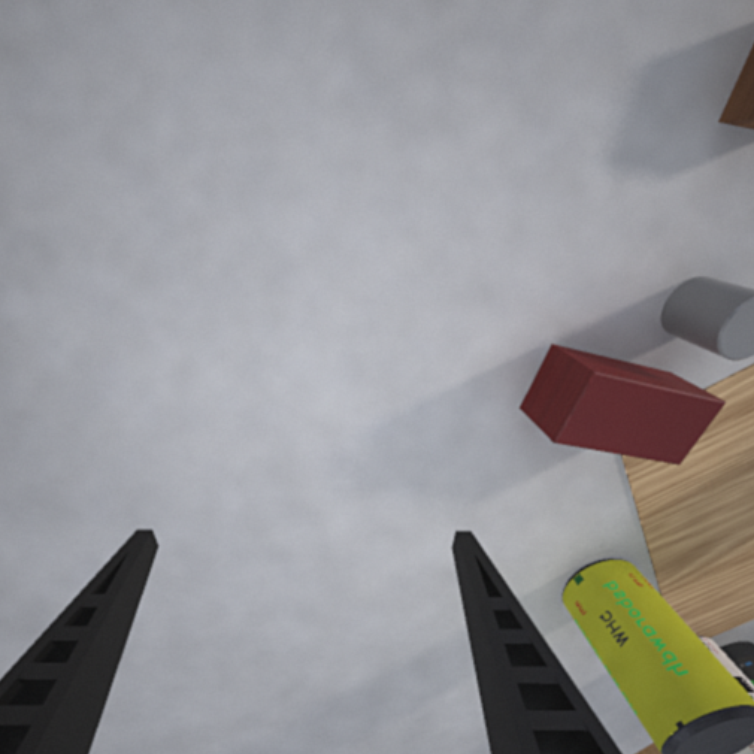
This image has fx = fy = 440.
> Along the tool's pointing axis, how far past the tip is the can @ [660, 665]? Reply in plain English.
The axial distance from the jaws to the can @ [660, 665] is 70 millimeters.
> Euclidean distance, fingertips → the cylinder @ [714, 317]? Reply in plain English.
The straight-line distance between the gripper tips and the cylinder @ [714, 317] is 248 millimeters.
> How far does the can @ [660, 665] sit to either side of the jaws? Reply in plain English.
The lateral shift required before the jaws line up with the can @ [660, 665] is 219 millimeters right.
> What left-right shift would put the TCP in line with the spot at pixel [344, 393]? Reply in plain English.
Measured left/right from the fingertips, the spot at pixel [344, 393] sits 10 millimeters right.
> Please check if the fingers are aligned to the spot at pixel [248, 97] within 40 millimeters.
no
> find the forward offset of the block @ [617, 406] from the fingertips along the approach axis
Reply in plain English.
Measured along the approach axis, the fingertips are short of the block @ [617, 406] by 125 millimeters.
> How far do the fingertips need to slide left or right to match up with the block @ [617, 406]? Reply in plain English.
Taken left-right from the claw, the block @ [617, 406] is located 155 millimeters right.
